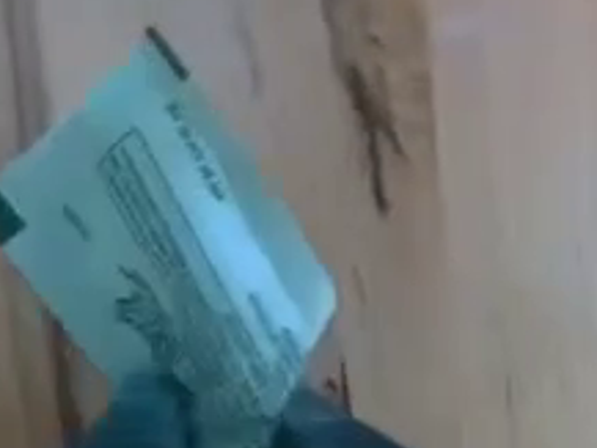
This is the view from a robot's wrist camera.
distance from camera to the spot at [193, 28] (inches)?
3.7 in.
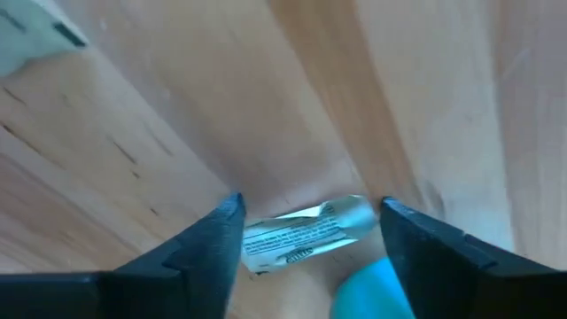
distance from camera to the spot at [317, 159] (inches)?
3.3 in.
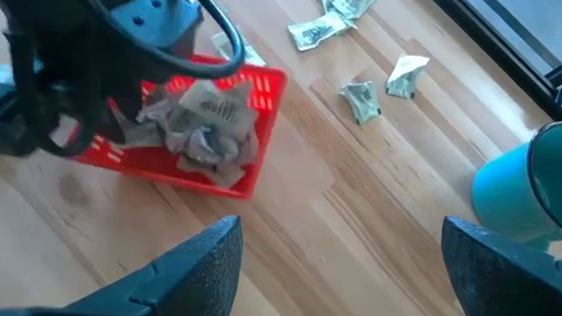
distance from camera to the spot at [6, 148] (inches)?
8.2 in.
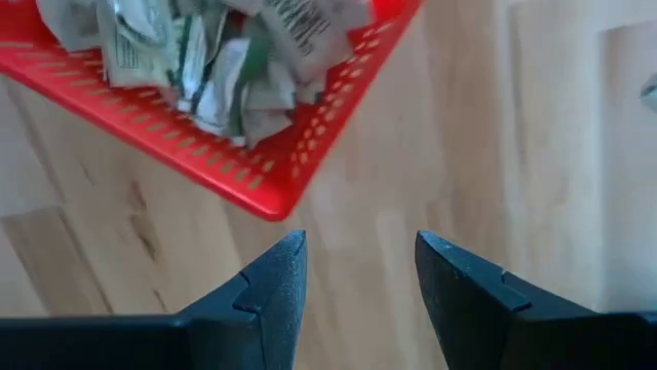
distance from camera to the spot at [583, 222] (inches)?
8.0 in.
